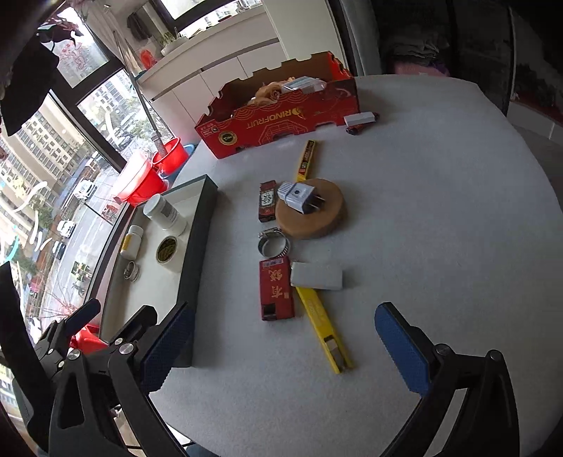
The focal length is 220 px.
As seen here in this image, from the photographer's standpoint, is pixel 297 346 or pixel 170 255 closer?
pixel 297 346

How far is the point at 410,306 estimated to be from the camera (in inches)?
6.82

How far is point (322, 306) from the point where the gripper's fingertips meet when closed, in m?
0.08

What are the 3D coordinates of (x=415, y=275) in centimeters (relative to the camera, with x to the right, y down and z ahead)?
(13.0, 3.4, 18.5)

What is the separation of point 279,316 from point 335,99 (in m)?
0.32

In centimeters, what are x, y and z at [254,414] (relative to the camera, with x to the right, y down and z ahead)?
(-3.0, 17.7, 16.7)

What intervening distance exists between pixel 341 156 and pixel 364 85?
0.914ft

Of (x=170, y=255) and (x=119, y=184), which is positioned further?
(x=119, y=184)

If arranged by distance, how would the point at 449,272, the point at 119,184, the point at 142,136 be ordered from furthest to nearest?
the point at 142,136, the point at 119,184, the point at 449,272

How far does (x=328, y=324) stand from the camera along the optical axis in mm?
186

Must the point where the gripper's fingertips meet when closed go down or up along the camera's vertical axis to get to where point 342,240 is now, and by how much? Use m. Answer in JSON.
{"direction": "up", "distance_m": 0.036}

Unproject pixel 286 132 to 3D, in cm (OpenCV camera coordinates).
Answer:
(0.4, -19.3, 35.6)

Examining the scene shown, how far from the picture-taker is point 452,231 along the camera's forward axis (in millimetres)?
187

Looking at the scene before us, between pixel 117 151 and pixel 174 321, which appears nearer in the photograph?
pixel 174 321

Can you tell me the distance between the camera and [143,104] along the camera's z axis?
1.09 metres

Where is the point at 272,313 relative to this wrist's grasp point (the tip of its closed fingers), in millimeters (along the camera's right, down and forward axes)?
(-13, 36, 79)

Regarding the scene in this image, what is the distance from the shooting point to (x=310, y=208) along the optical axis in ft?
0.80

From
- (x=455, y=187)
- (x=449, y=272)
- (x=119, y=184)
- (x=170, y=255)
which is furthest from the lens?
(x=119, y=184)

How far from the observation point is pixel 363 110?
1.109ft

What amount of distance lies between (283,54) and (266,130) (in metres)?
0.88

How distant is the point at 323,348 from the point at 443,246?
16.2 cm

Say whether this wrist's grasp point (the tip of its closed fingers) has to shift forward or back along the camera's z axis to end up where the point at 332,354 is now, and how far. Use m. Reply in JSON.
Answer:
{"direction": "forward", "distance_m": 0.041}

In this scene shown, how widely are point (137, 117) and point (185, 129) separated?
468 millimetres

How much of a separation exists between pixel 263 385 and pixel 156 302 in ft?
0.66

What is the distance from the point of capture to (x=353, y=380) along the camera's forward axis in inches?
6.26

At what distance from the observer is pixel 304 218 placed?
242mm

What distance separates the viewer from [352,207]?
24.8cm
